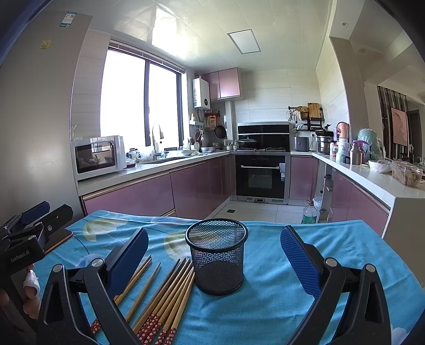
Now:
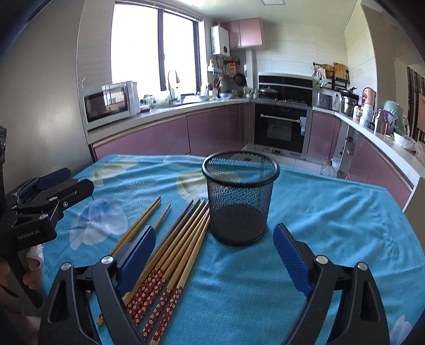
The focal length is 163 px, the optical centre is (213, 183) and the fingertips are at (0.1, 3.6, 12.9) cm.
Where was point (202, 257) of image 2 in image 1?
[190, 305]
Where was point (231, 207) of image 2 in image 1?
[212, 265]
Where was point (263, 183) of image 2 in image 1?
[233, 248]
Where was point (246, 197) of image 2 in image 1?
[222, 257]
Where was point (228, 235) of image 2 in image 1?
[211, 287]
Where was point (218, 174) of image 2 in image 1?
[198, 239]
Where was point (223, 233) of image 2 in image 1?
[207, 286]
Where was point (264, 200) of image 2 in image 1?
[238, 258]
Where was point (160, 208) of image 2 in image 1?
[151, 267]
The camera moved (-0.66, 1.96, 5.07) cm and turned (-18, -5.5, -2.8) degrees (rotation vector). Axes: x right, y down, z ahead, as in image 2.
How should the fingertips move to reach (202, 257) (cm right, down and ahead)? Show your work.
Same point in image 1: (190, 305)
Lens distortion: too large to triangulate
Depth by eye ≈ 18.8 cm
Right of the camera ≈ -1.3 cm
Down from the camera ≈ 9.1 cm
Offset = (right, down, depth) − fingertips = (-1.3, 9.1, 18.8) − (0.1, 3.6, 12.9) = (-1.4, 5.5, 5.9) cm
Between the fingers? no
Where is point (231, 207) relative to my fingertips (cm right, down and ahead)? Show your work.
Same point in image 1: (212, 265)
Lens distortion: small
With the camera's turn undone = (212, 265) rotated by (18, 5.5, 2.8) degrees = (225, 208)
Parallax in x = 225 − 231 = -6 px, too small to triangulate
Depth by eye ≈ 17.2 cm
Right of the camera = (x − centre x) × depth ÷ focal length = (231 − 213) × 17.2 ÷ 163 = 1.9 cm
Down from the camera = (y − centre y) × depth ÷ focal length = (207 − 183) × 17.2 ÷ 163 = 2.5 cm
Offset = (right, down, depth) − fingertips = (1.9, 2.5, 17.2) − (0.1, 3.6, 12.9) = (1.8, -1.1, 4.3) cm
Between the fingers? no
